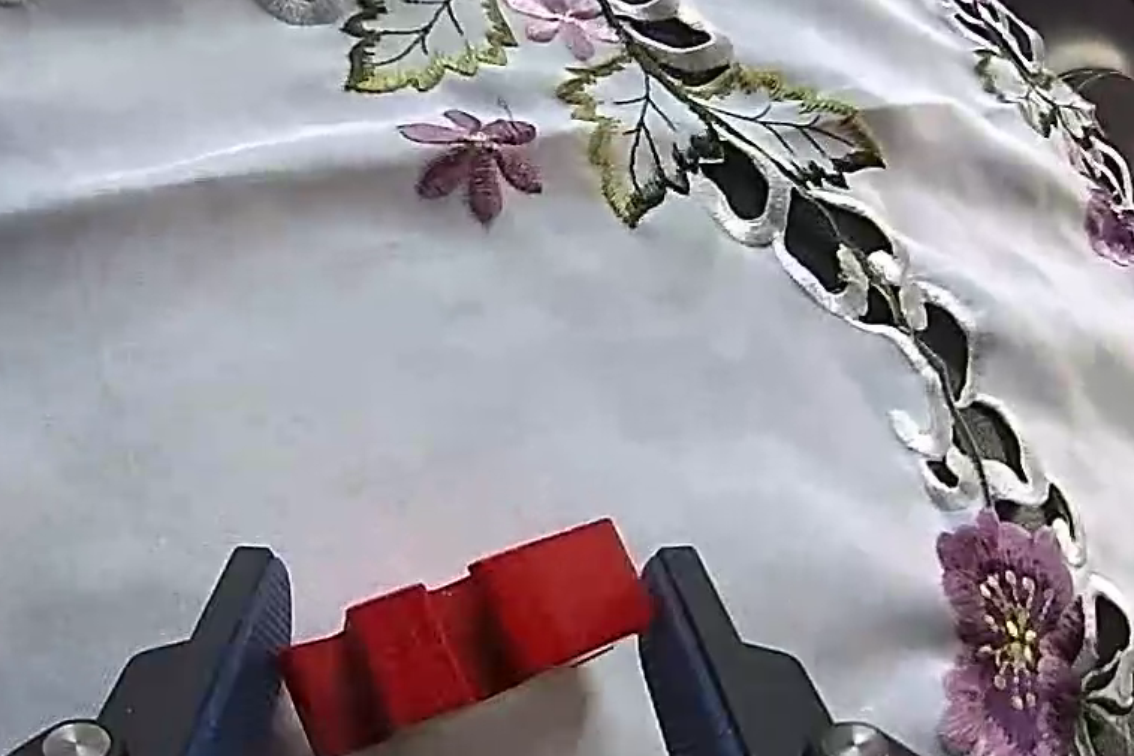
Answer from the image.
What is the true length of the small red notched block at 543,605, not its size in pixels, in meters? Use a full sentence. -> At its longest, the small red notched block at 543,605 measures roughly 0.05m.
